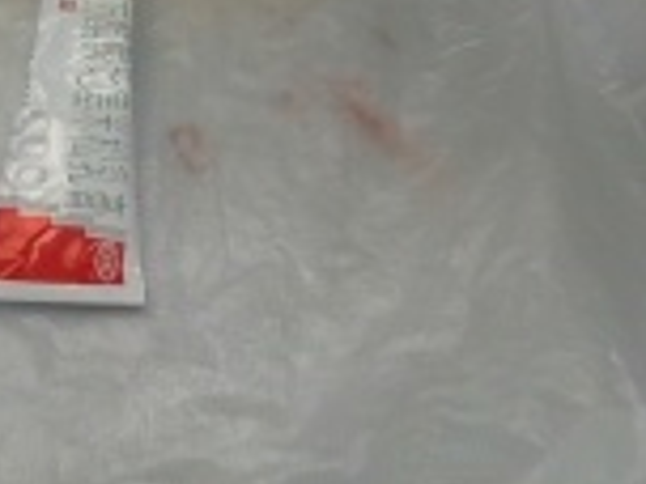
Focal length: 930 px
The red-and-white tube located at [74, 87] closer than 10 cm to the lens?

no

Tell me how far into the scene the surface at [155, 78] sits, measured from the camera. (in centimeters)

21.9

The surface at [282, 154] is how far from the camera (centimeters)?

21.3

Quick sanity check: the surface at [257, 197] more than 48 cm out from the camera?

no

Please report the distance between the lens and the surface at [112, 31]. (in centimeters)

21.1

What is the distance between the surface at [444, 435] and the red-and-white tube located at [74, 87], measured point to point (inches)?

4.3

